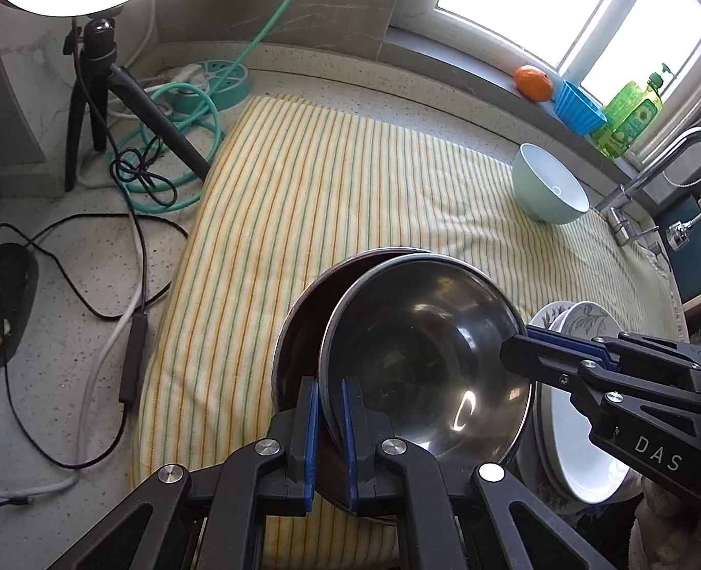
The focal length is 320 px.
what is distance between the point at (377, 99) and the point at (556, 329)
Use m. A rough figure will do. approx. 0.40 meters
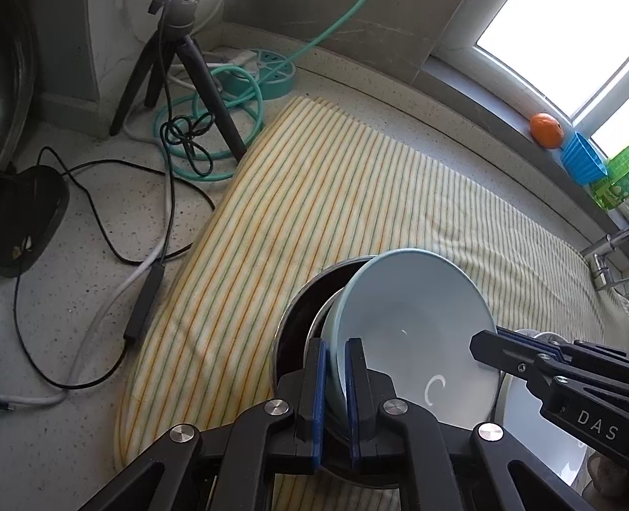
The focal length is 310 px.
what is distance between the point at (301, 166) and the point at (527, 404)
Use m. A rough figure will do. approx. 0.31 meters
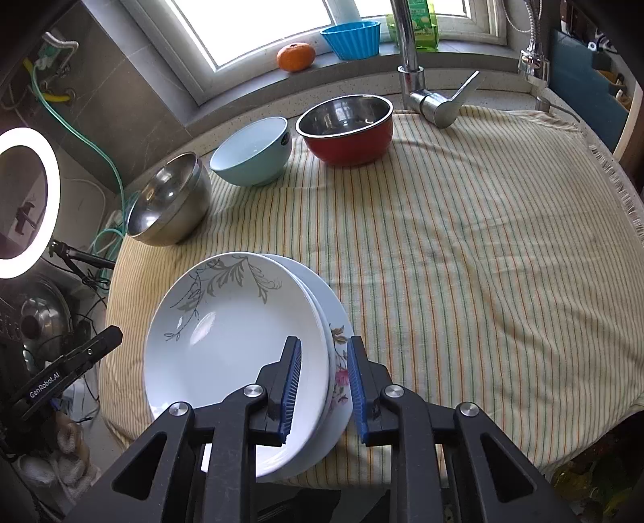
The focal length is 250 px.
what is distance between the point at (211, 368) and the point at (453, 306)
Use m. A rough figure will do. approx. 0.21 meters
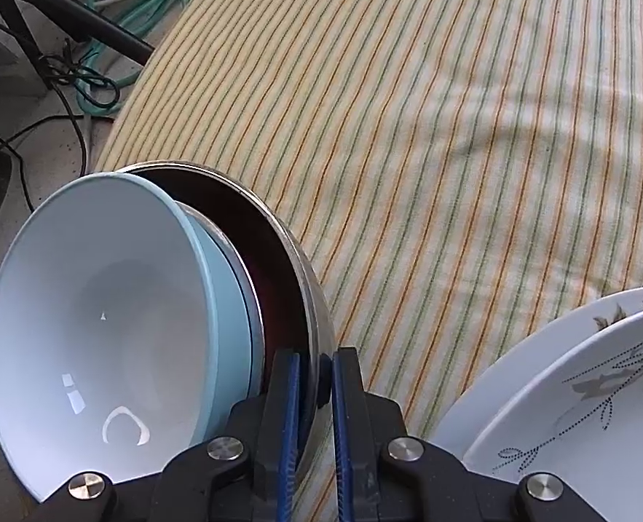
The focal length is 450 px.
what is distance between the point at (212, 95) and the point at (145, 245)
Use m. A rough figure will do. approx. 0.15 meters
